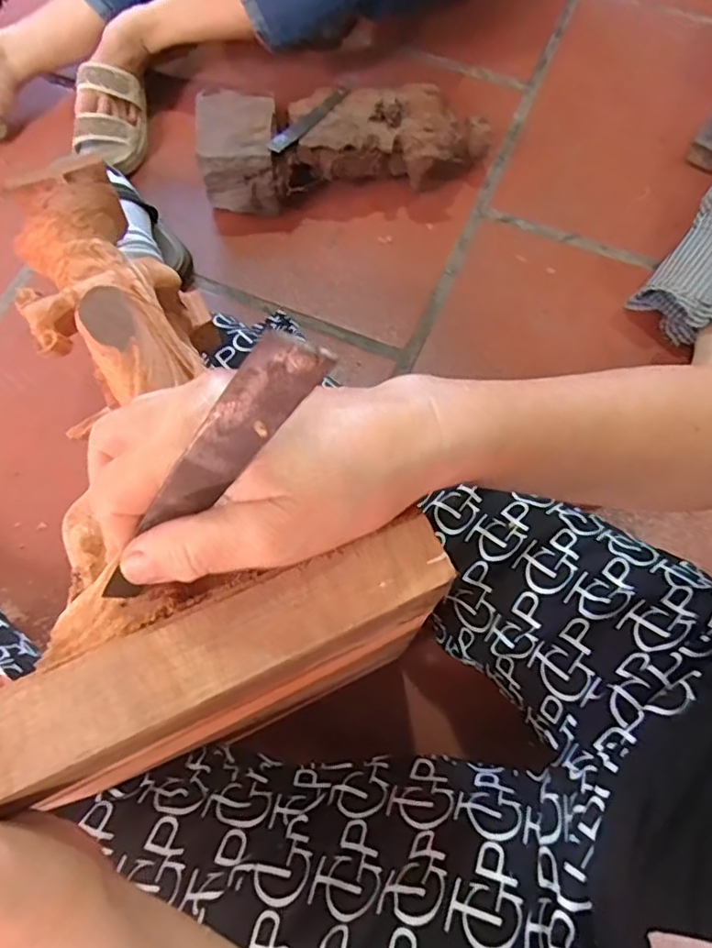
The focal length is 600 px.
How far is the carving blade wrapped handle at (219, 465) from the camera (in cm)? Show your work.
Edge pixels: (306, 341), (105, 597)
True span ~ 10.6 cm
Apparent span = sqrt((306 - 105)**2 + (597 - 341)**2) = 325 px
Depth = focal length * true span / apparent span = 600 * 10.6 / 325 = 19.6 cm
